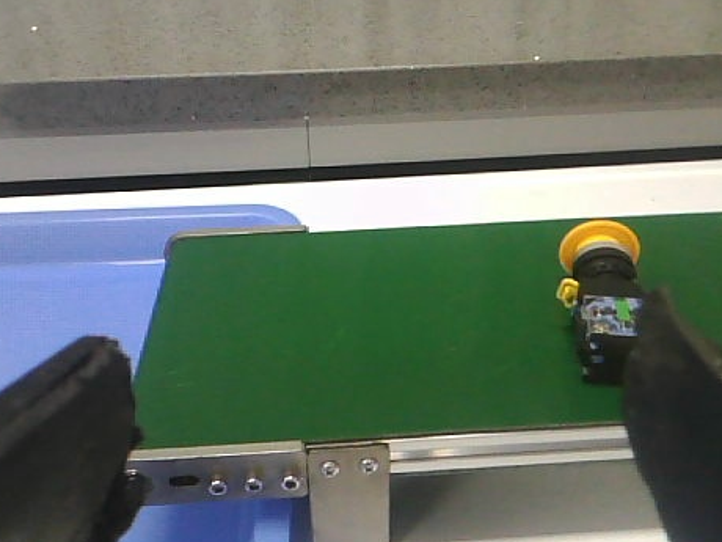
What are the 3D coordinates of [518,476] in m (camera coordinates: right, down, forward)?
(0.078, 0.101, 0.390)

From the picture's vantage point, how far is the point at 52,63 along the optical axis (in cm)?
57.5

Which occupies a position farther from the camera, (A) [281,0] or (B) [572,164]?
(A) [281,0]

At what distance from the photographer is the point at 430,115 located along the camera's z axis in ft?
1.935

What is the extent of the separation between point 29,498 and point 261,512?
27.5 centimetres

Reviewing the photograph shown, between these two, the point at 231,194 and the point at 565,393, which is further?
the point at 231,194

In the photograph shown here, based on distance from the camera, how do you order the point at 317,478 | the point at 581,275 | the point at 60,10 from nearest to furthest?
the point at 317,478 → the point at 581,275 → the point at 60,10

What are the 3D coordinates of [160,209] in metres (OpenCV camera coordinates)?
(-0.136, -0.042, 0.528)

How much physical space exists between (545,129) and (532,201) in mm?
63

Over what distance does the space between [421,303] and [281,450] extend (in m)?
0.109

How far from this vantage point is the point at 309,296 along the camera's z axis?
15.66 inches

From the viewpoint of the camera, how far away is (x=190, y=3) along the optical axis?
26.95 inches

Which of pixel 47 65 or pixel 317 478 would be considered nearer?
pixel 317 478

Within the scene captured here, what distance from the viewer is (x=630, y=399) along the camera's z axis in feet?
0.364

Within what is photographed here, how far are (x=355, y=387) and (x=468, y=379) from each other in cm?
5.0

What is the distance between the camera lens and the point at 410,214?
1.897ft

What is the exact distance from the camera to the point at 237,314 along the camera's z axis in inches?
15.25

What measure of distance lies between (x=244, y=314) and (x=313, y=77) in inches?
9.51

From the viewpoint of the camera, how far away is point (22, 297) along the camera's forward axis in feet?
1.653

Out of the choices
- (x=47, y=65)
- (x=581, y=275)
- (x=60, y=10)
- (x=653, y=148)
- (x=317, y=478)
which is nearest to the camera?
(x=317, y=478)

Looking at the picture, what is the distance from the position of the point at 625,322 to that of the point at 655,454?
0.803 feet

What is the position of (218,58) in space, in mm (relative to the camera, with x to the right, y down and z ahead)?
(-109, -162, 580)

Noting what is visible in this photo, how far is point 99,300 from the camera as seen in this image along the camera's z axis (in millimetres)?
499
